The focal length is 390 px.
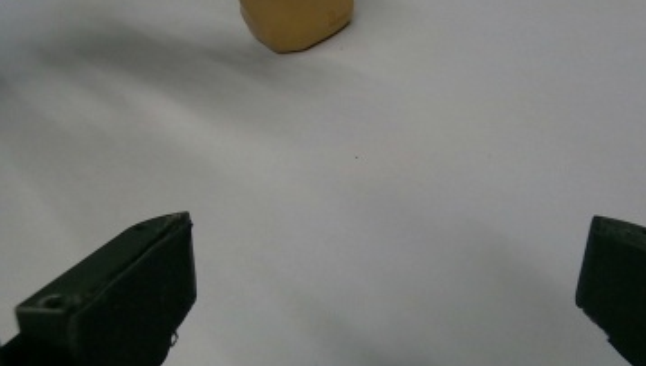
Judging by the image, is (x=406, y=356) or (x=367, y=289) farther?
(x=367, y=289)

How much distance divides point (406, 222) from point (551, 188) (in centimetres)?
7.0

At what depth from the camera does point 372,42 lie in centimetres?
28.9

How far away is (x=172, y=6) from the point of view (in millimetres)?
398

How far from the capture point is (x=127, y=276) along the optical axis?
0.218ft

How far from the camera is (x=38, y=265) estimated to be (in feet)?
0.702

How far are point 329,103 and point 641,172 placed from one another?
0.170m

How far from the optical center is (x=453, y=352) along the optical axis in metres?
0.142

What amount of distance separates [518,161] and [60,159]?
0.933 feet

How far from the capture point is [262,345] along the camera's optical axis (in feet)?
0.524

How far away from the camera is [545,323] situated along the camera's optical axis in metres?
0.141

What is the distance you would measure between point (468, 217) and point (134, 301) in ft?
0.485

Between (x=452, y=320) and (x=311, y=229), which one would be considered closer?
(x=452, y=320)

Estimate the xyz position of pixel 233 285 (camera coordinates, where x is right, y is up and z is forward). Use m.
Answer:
(-0.041, -0.047, 0.181)

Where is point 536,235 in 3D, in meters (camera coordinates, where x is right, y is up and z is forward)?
(0.093, -0.023, 0.164)

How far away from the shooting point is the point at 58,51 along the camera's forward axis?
0.380 m

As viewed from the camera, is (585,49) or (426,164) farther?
(585,49)

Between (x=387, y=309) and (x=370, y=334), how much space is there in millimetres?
12

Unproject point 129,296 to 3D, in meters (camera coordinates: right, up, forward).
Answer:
(-0.032, -0.019, 0.067)

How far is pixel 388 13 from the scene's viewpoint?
31.1cm

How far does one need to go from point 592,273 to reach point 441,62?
0.203 metres

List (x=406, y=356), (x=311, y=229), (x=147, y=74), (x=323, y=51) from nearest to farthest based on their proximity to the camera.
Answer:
(x=406, y=356) → (x=311, y=229) → (x=323, y=51) → (x=147, y=74)

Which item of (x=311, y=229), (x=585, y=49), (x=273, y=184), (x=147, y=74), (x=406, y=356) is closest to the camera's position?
(x=406, y=356)
